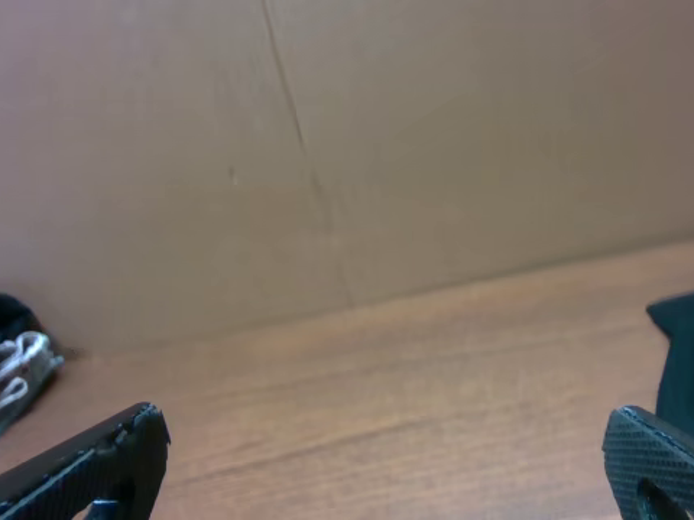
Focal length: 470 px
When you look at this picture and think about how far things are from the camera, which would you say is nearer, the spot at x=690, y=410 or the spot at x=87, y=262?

the spot at x=690, y=410

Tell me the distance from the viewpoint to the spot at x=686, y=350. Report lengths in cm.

38.7 cm

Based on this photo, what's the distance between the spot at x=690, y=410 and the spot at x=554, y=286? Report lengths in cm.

24.9 cm

